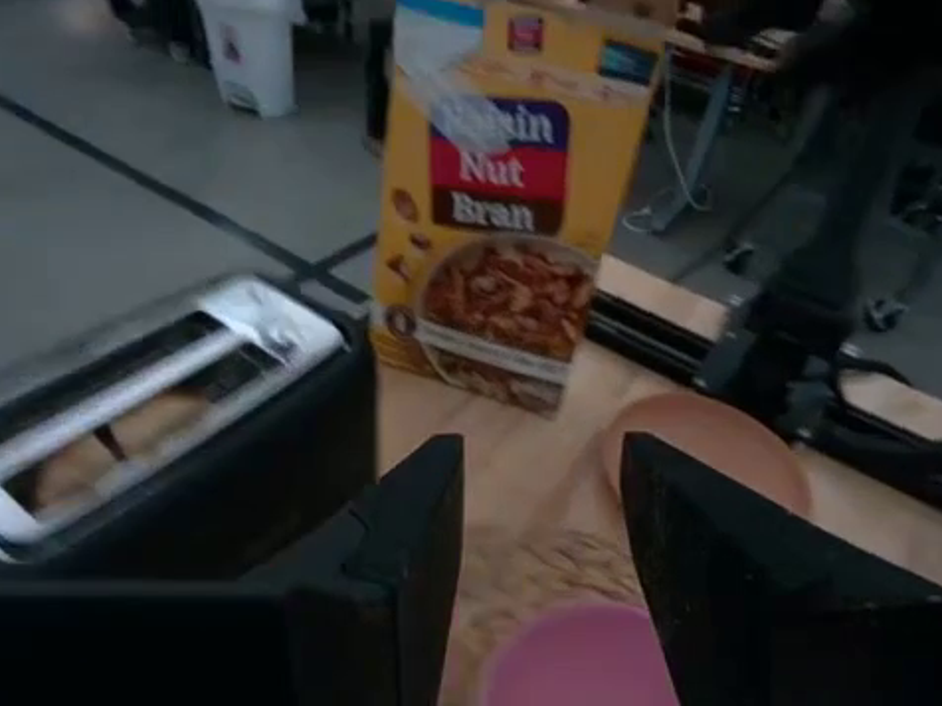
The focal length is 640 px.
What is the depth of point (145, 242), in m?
2.224
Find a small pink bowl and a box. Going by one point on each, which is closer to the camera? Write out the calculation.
Small pink bowl: at (580, 659), depth ≈ 38.2 cm
Box: at (523, 76), depth ≈ 42.9 cm
Comparison: 38.2 < 42.9
Closer to the camera: small pink bowl
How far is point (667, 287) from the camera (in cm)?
81.0
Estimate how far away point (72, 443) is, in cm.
27.4
